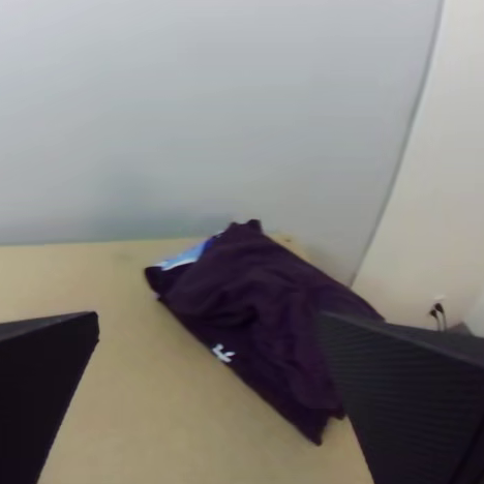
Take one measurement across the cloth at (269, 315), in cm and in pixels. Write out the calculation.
Physical size ≈ 16.2 cm
Opposite edges: (226, 364), (313, 266)
Apparent size = √((313 - 226)² + (364 - 266)²) = 131 px
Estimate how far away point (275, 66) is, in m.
0.533
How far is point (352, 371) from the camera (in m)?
0.084
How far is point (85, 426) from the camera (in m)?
0.327
